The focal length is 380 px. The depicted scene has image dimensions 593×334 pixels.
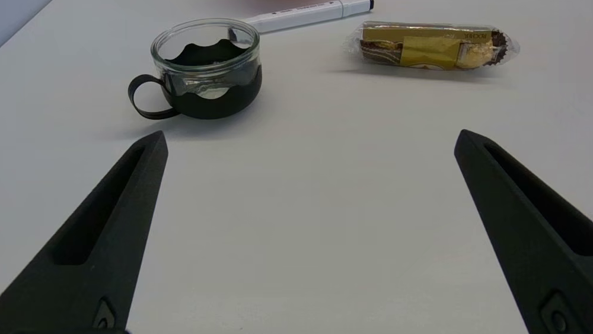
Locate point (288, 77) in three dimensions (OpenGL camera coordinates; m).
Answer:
(-0.007, 0.077, -0.326)

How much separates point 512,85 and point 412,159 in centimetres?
12.5

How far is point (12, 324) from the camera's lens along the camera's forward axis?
61 mm

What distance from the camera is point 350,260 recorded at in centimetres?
20.0

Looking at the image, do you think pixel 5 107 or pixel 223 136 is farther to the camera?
pixel 5 107

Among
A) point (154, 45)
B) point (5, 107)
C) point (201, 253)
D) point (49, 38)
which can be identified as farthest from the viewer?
point (49, 38)

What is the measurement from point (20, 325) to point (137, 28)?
16.19 inches

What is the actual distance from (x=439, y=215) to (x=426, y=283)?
4.4 centimetres

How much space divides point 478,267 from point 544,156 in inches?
4.04

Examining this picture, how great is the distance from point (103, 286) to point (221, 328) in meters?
0.115

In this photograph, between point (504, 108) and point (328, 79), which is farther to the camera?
point (328, 79)

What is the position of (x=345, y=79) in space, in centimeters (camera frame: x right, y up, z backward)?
(4.1, 7.4, -32.0)

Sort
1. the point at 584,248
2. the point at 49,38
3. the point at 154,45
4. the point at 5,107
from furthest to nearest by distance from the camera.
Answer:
the point at 49,38 → the point at 5,107 → the point at 154,45 → the point at 584,248

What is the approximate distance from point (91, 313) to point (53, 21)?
0.485 meters

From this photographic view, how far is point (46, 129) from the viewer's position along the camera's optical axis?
0.950ft

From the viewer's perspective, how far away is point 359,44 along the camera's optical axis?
32.7 centimetres

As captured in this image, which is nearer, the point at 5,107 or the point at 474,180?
the point at 474,180

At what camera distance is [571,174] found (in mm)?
235

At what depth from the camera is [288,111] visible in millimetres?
291

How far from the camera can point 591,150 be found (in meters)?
0.249

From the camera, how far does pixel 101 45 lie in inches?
15.18

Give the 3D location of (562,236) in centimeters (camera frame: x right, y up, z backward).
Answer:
(5.7, -1.5, -8.3)

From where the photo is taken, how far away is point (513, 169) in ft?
0.326
